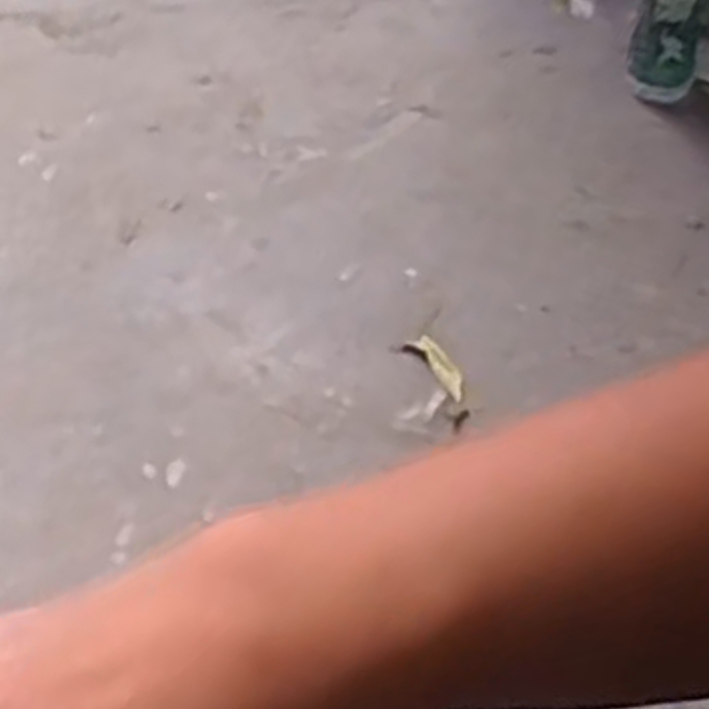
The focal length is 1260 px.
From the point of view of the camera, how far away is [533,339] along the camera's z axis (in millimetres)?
1074

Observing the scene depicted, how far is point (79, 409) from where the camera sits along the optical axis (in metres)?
1.04

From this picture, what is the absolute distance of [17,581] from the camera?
3.226 feet

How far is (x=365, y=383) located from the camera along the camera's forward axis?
1.05m

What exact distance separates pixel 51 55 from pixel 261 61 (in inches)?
9.06

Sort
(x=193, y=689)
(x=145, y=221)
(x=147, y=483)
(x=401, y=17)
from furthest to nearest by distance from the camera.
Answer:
(x=401, y=17), (x=145, y=221), (x=147, y=483), (x=193, y=689)

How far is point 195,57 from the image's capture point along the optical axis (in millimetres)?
1326

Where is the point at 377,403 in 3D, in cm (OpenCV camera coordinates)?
(1.9, 4.0, 103.7)

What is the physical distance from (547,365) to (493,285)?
0.10 m

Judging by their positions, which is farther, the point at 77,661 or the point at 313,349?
the point at 313,349

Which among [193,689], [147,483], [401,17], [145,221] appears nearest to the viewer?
[193,689]

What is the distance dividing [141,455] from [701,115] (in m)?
0.64

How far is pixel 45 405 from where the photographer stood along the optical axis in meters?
1.05

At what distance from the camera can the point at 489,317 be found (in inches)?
42.94

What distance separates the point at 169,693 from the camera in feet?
0.85

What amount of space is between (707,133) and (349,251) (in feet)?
1.28

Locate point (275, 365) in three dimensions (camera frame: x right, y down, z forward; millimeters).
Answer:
(-66, 9, 1063)

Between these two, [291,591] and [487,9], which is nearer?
[291,591]

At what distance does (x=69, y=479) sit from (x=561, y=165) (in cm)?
54.7

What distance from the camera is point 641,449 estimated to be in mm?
321

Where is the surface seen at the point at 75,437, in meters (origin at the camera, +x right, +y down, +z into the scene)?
(-0.224, 0.066, 1.031)

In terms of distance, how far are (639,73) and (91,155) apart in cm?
54.8

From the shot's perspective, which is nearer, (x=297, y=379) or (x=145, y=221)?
(x=297, y=379)
